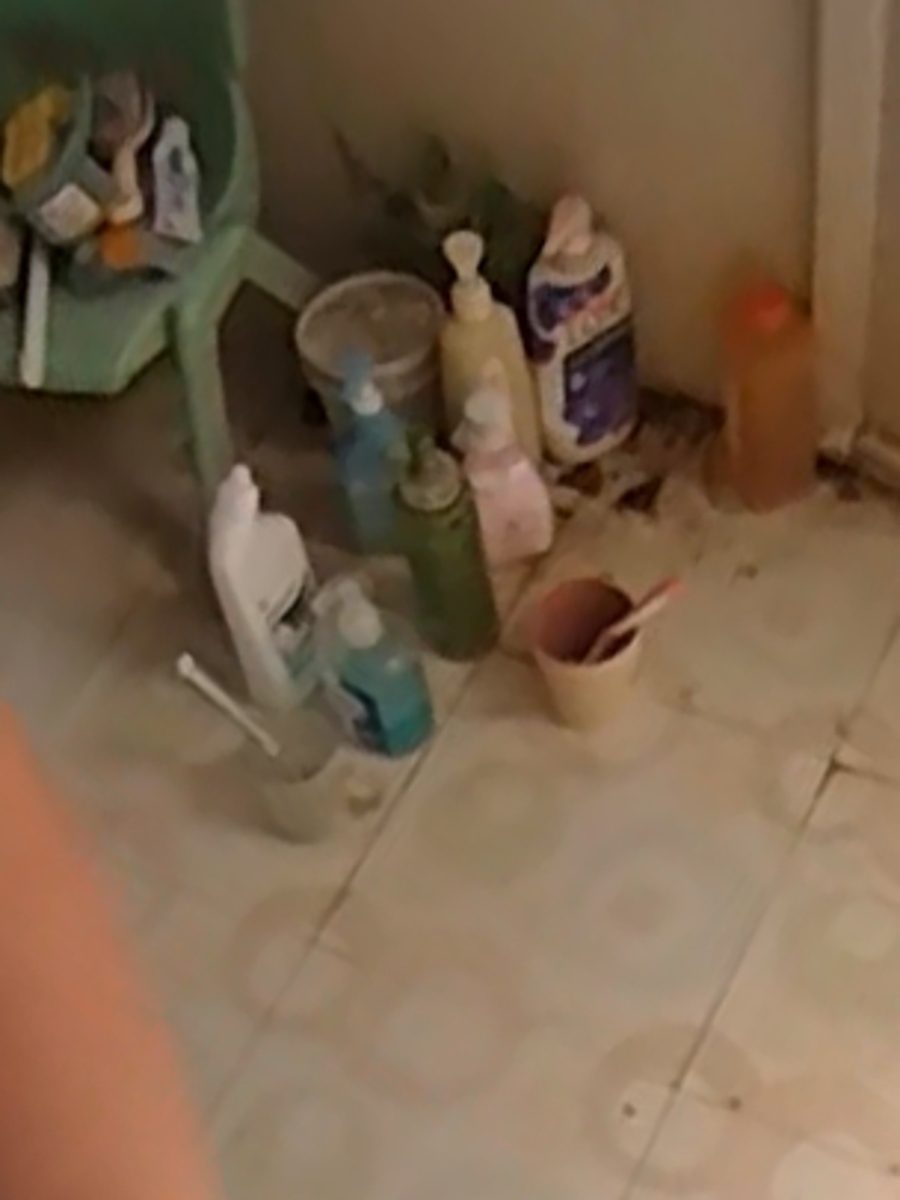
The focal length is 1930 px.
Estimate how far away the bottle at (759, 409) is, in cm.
155.0
